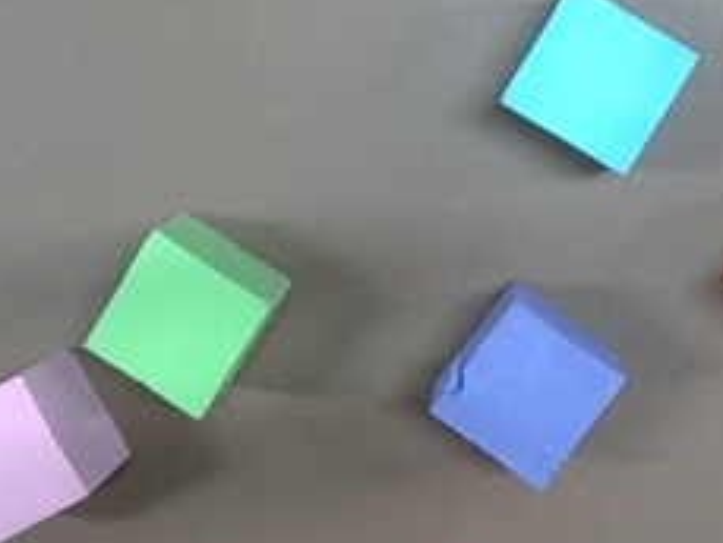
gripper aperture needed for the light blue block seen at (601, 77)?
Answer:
Approx. 5.9 cm
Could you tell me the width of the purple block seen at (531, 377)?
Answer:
Approx. 6.3 cm
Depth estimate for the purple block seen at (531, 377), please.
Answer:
Approx. 51.7 cm
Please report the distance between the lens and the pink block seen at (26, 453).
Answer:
Approx. 52.0 cm
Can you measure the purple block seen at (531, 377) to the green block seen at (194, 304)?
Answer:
Approx. 14.5 cm
